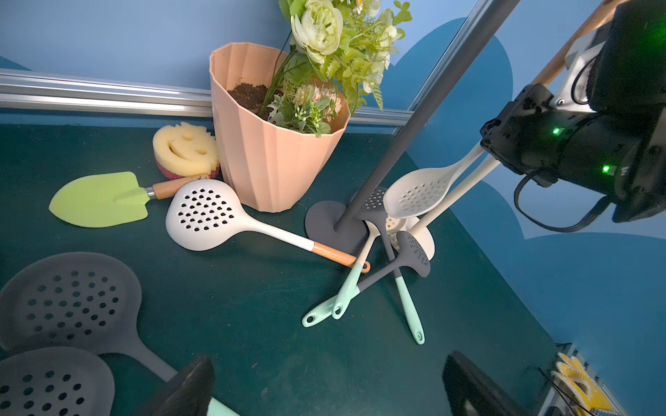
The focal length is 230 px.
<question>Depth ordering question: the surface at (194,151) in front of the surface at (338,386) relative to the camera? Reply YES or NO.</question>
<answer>NO.</answer>
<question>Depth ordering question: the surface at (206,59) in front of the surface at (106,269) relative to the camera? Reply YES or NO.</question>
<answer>NO.</answer>
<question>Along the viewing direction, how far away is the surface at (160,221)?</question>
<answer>Approx. 34 centimetres.</answer>
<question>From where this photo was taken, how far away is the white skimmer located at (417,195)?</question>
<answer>Approx. 38 centimetres.</answer>
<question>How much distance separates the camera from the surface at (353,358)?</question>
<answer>Approx. 35 centimetres.</answer>
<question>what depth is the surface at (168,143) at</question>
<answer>Approx. 36 centimetres.</answer>
